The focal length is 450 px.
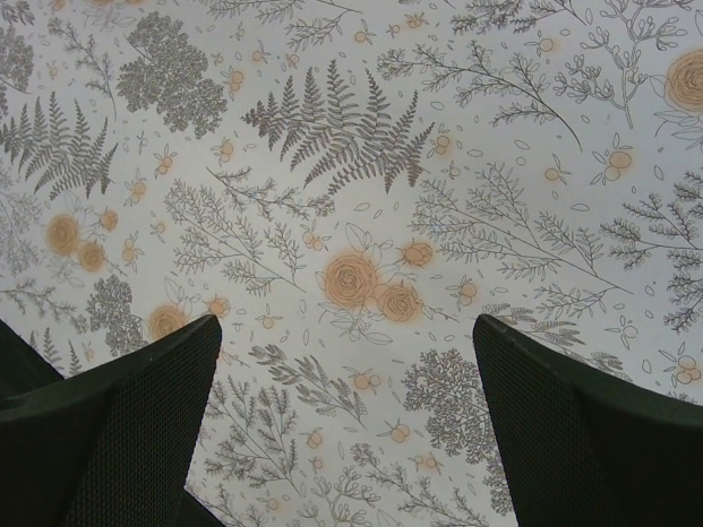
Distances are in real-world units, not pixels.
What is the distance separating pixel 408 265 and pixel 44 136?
1.240 ft

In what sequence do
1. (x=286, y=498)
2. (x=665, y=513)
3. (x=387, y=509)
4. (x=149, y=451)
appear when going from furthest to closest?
(x=286, y=498), (x=387, y=509), (x=149, y=451), (x=665, y=513)

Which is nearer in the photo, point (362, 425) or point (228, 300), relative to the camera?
point (362, 425)

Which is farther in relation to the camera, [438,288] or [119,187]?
[119,187]

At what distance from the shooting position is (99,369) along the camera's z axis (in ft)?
0.32

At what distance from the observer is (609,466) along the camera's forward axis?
7.1 cm

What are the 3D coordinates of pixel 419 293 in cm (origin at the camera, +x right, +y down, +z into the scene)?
(5.0, 2.2, 32.8)

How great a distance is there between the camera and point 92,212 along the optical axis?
1.355 feet

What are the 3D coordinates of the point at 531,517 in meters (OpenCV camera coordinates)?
(0.042, 0.059, 0.102)

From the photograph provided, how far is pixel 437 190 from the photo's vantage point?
32.5 centimetres

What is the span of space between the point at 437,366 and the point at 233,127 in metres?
0.25

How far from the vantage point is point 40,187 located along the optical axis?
0.43 meters

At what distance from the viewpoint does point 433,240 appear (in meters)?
0.33

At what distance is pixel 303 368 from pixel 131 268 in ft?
0.61

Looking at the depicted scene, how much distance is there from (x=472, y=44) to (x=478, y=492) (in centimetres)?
32.2

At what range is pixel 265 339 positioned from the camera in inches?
14.26

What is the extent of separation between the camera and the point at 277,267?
1.181ft

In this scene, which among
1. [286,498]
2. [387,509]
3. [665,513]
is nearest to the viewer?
[665,513]

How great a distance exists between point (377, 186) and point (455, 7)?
14.1cm

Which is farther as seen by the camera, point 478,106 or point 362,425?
point 362,425

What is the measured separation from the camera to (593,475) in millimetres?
75

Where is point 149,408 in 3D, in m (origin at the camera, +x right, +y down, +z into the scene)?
(-0.044, 0.032, 0.097)

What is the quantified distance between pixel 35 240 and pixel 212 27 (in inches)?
10.54
